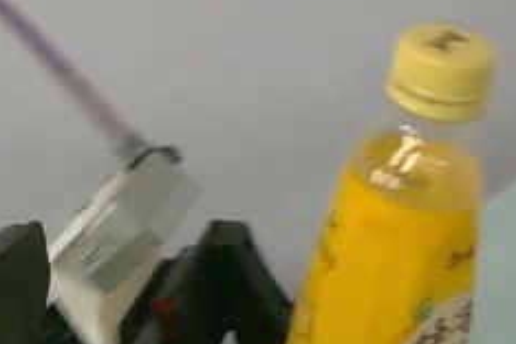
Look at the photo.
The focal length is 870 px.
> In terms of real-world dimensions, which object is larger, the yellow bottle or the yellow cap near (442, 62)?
yellow bottle
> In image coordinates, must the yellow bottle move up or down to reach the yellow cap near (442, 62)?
up
